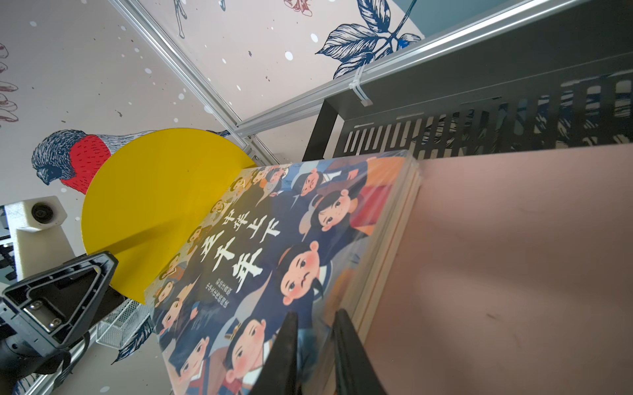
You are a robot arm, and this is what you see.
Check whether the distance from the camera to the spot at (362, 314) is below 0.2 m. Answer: yes
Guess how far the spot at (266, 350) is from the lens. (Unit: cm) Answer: That's 10.4 cm.
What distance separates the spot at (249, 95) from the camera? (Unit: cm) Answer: Around 55.3 cm.
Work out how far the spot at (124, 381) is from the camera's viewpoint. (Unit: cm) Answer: I'd say 55.0 cm.
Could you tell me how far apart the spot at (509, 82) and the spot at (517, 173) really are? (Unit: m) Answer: Around 0.171 m, point to point.
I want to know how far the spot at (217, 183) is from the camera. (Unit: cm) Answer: Maybe 28.1 cm.
